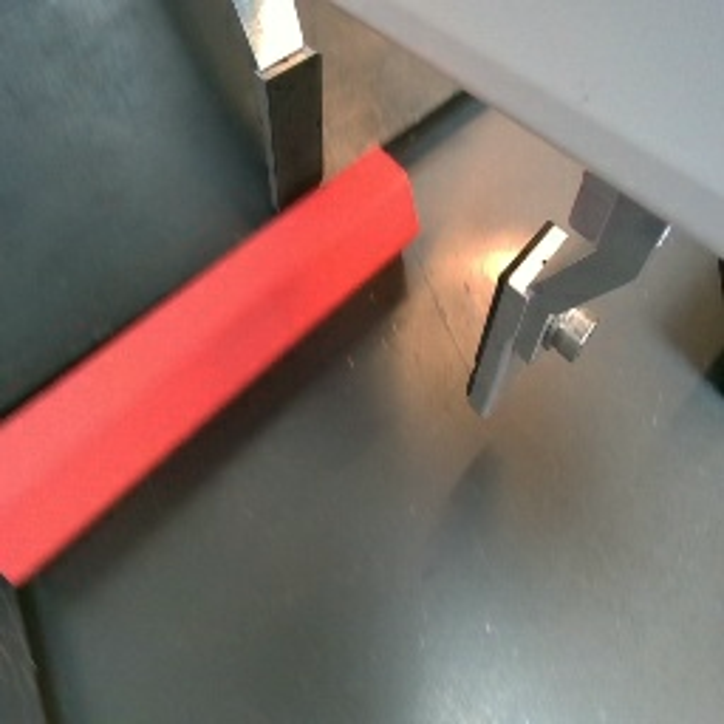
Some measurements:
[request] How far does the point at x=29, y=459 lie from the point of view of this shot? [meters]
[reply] 0.114
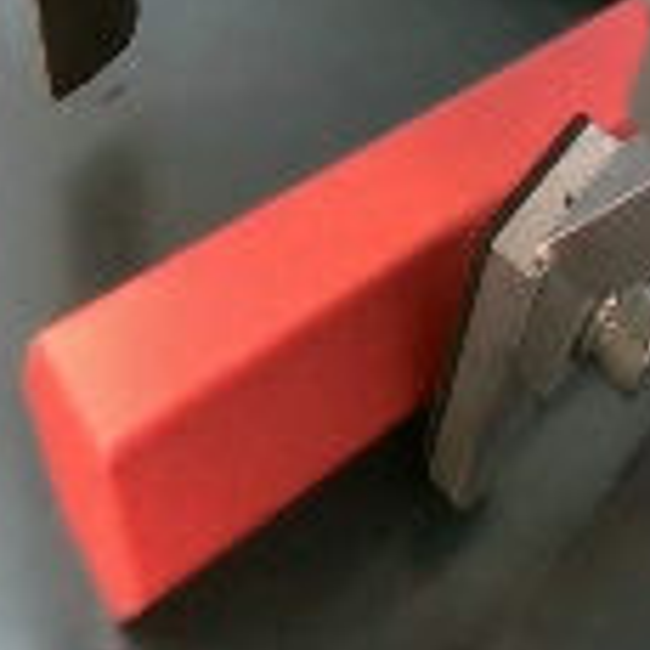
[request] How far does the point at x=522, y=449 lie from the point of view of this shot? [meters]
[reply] 0.147
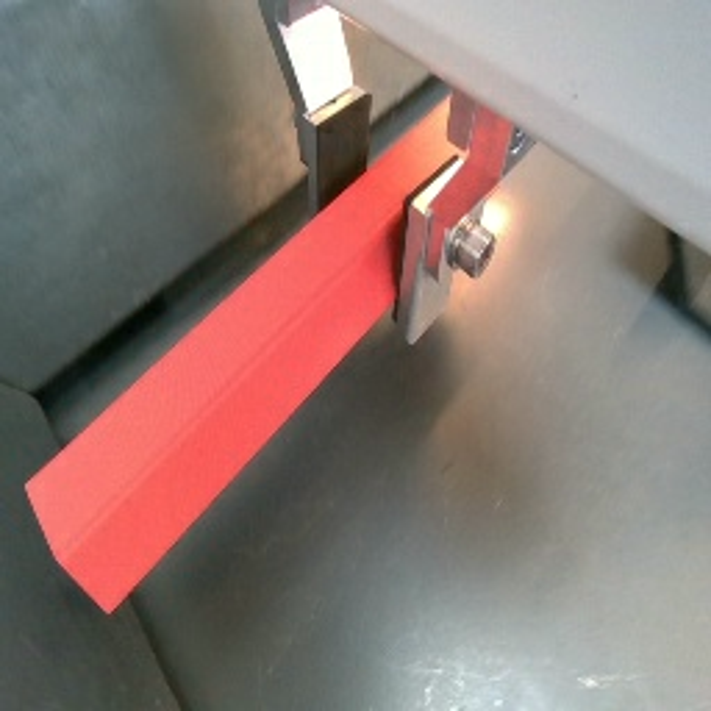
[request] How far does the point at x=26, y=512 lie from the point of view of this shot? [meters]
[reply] 0.122
